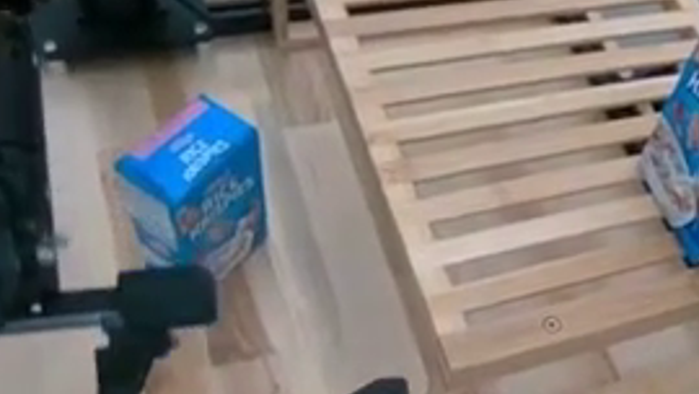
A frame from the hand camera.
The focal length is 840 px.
closest to cam between the point at column 66, row 94 and the point at column 436, row 314?
=> the point at column 436, row 314
Estimate the camera's range to the point at column 306, row 211. In inches, please. Round it. Spell it out.
=> twenty-six inches
Distance from the point at column 420, row 76 to the point at column 306, row 211, in inches? Round it. Spell it out.
=> seven inches
Which has more distance from the camera: the point at column 45, row 50 or the point at column 394, row 333?
=> the point at column 45, row 50
